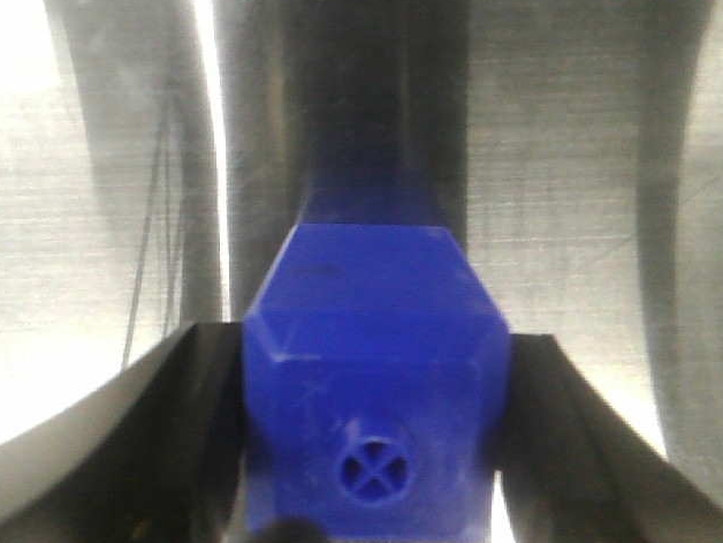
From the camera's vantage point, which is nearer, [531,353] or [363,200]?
[531,353]

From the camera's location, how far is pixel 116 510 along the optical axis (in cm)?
6.8

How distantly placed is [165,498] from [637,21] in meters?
0.155

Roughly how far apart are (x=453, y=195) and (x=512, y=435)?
0.084m

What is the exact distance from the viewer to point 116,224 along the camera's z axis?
0.532ft

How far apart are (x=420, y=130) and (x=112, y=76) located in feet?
0.276

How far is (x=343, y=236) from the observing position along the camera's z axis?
14.9 centimetres

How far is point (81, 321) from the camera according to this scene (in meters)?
0.172

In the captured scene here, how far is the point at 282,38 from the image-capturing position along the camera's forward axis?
0.484 ft

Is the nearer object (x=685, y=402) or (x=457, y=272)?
(x=457, y=272)

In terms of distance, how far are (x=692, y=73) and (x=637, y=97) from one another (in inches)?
0.61

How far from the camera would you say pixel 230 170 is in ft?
0.515

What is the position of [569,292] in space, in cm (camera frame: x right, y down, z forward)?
(6.1, 0.6, 17.1)

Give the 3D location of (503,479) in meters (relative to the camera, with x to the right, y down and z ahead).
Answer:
(0.023, 0.034, 0.097)

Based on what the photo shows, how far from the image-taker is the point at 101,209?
161 millimetres

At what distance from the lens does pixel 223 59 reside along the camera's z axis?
0.149 metres

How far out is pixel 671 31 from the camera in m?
0.150

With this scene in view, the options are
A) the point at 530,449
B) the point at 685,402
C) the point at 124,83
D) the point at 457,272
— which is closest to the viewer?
the point at 530,449

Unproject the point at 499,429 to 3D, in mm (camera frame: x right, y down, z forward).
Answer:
(23, 26, 97)

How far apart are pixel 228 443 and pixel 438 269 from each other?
0.054m

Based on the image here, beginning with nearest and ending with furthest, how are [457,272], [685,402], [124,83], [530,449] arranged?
[530,449] < [457,272] < [124,83] < [685,402]

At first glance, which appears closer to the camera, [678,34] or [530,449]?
[530,449]

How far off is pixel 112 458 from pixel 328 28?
0.383 ft
